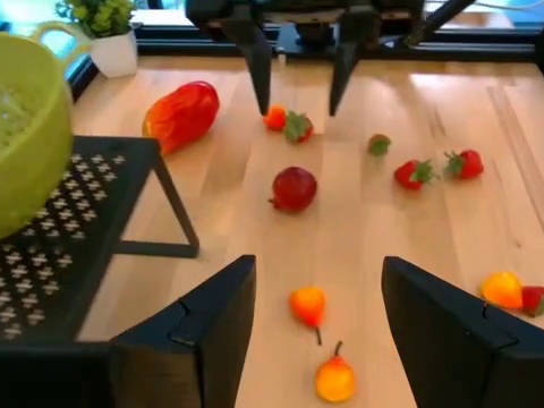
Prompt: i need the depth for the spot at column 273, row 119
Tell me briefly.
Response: Estimated at 0.492 meters.

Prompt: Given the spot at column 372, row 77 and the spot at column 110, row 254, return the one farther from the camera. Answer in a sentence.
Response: The farther one is the spot at column 372, row 77.

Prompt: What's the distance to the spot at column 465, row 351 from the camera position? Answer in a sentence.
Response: Its depth is about 0.064 meters.

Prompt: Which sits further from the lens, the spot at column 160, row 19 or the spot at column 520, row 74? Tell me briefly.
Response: the spot at column 160, row 19

